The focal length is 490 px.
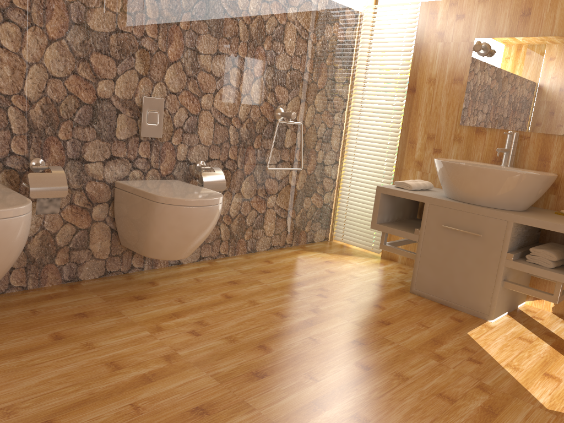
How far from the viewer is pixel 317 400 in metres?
1.64

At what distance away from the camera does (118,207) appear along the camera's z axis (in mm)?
2402

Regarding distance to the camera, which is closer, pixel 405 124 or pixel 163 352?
pixel 163 352

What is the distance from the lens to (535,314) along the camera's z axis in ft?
8.90

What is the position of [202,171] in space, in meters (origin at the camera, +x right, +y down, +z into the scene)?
(-0.45, -0.23, 2.77)

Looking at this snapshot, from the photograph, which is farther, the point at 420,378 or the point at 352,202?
the point at 352,202

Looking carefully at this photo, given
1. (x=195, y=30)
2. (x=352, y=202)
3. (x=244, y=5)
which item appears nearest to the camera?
(x=195, y=30)

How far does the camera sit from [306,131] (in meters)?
3.35

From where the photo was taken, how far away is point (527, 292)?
241 centimetres

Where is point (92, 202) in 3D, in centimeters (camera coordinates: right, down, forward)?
(-91, -4, 236)

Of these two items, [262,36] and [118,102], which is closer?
[118,102]

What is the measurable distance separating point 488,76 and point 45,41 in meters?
2.40

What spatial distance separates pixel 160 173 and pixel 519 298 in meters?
2.12

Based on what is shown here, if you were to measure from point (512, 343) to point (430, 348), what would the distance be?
45 cm

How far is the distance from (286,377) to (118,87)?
5.05 ft

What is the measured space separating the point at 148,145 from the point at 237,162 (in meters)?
0.61

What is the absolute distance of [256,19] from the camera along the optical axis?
284 centimetres

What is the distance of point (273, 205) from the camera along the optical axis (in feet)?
10.7

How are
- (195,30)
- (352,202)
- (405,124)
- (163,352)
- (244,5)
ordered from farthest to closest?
(352,202) > (405,124) > (244,5) > (195,30) > (163,352)

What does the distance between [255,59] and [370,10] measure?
44.7 inches

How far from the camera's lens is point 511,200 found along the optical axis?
249cm

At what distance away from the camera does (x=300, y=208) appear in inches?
137

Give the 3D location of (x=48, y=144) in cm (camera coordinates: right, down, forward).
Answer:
(-103, -30, 215)
